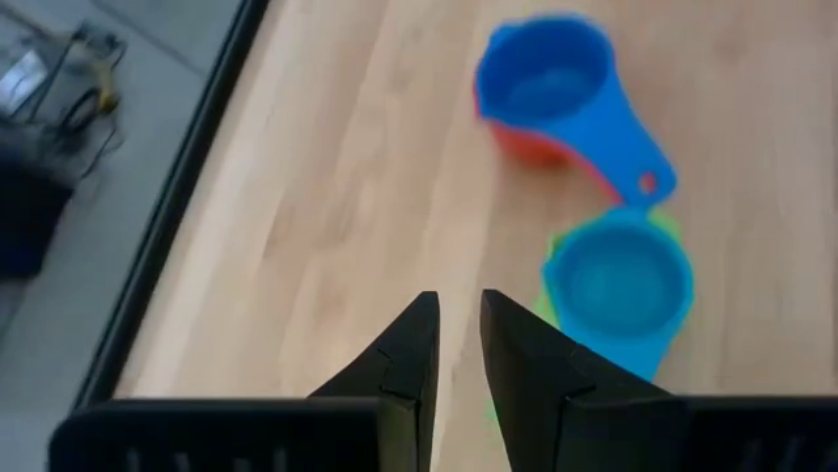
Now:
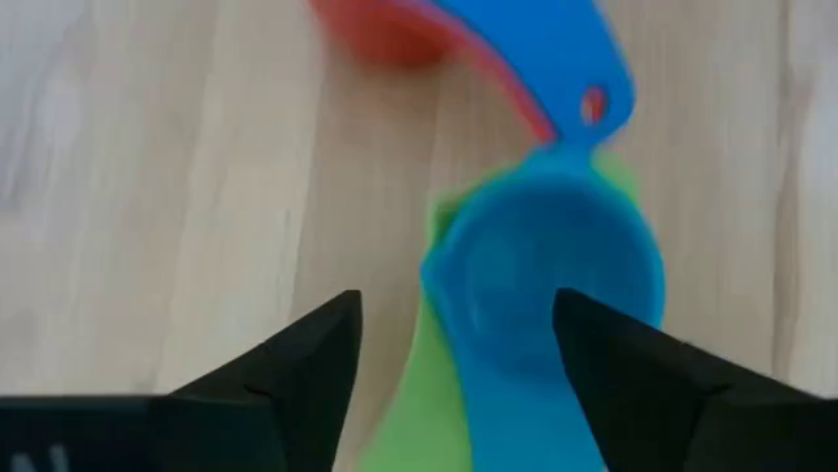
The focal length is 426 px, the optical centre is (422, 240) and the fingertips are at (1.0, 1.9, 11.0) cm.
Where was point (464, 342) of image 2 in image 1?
[567, 312]
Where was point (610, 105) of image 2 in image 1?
[659, 182]
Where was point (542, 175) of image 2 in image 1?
[614, 222]
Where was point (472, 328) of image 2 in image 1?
[573, 305]
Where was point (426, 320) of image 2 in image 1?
[545, 299]
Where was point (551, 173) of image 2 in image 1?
[620, 221]
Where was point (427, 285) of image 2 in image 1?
[543, 280]
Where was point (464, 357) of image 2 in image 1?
[566, 319]
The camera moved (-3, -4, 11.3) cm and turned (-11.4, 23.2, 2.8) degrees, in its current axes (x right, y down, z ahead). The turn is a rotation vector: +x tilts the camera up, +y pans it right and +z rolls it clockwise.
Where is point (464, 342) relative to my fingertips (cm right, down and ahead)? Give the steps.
Same point in image 1: (567, 312)
Lens distortion: small
With the camera's turn undone = (567, 312) rotated by (11.4, -23.2, -2.8) degrees = (389, 221)
Disparity in y = 221 - 342 = -121 px
Pixels from centre = 221 - 240 = -19 px
Depth = (focal length * move down - pixels from centre * move ahead) / disparity = (426 * (-4) - (-19) * 11.3) / (-121) = (-1704 - (-214.7)) / (-121) = -1489.3 / (-121) = 12.3 cm
Right of the camera = (x - centre x) * depth / focal length = (464 - 422) * 12.3 / 426 = 1.2 cm
Down from the camera = (y - centre y) * depth / focal length = (342 - 240) * 12.3 / 426 = 2.9 cm
From the fingertips = (right, down, depth) - fingertips = (1.2, 2.9, 12.3) - (1.0, 1.9, 11.0) = (0.2, 1.0, 1.3) cm
Is that point where the fingertips would close? maybe
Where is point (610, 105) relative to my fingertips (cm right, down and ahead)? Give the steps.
Same point in image 1: (659, 182)
Lens distortion: small
With the camera's turn undone = (659, 182) rotated by (11.4, -23.2, -2.8) degrees = (467, 97)
Disparity in x = 467 - 610 = -143 px
Pixels from centre = 467 - 422 = 45 px
Depth = (focal length * move right - pixels from centre * move ahead) / disparity = (426 * (-3) - 45 * 11.3) / (-143) = (-1278 - 508.5) / (-143) = -1786.5 / (-143) = 12.5 cm
Right of the camera = (x - centre x) * depth / focal length = (610 - 422) * 12.5 / 426 = 5.5 cm
Down from the camera = (y - centre y) * depth / focal length = (105 - 240) * 12.5 / 426 = -4.0 cm
From the fingertips = (right, down, depth) - fingertips = (5.5, -4.0, 12.5) - (1.0, 1.9, 11.0) = (4.5, -5.9, 1.5) cm
Is that point where the fingertips would close? no
